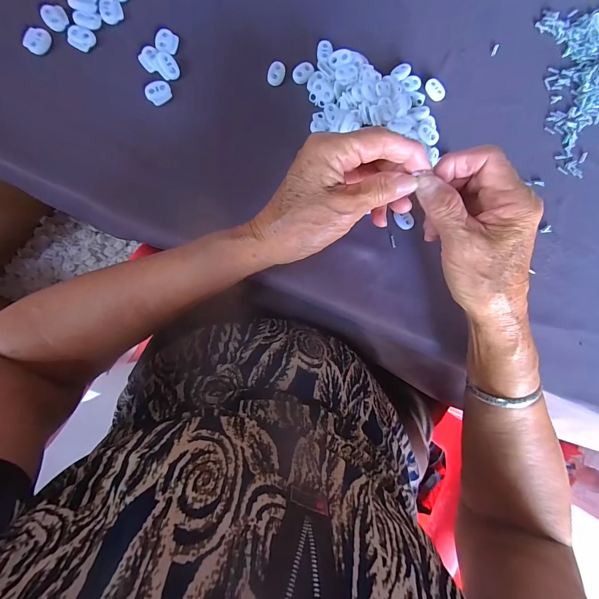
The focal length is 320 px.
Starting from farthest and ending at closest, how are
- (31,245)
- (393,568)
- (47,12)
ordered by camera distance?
(31,245) → (47,12) → (393,568)

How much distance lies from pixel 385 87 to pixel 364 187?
0.527ft

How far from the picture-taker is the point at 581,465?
785 millimetres

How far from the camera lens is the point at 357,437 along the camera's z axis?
0.261m

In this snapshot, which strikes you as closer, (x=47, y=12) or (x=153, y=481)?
(x=153, y=481)

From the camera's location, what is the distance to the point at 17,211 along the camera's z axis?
679 millimetres

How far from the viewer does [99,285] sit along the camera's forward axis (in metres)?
0.231

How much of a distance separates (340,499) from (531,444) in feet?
0.555

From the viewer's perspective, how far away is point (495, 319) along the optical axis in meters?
0.229

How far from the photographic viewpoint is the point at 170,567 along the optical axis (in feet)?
0.459

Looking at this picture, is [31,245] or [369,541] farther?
[31,245]

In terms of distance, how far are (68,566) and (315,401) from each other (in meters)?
0.175

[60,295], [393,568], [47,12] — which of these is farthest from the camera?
[47,12]

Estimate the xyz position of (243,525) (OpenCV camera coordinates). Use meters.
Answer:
(-0.029, 0.116, 0.163)

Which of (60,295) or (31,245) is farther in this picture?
(31,245)

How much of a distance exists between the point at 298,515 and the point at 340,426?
87 millimetres

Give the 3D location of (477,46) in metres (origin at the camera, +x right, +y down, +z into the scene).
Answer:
(0.191, -0.271, 0.340)

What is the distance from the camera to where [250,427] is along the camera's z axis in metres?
0.221

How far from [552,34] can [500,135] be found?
5.25 inches

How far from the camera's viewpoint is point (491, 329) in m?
0.235

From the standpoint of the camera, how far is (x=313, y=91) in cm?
30.6

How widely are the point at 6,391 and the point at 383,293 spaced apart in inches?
11.82

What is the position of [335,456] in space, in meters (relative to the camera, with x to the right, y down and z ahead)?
(0.026, 0.113, 0.230)
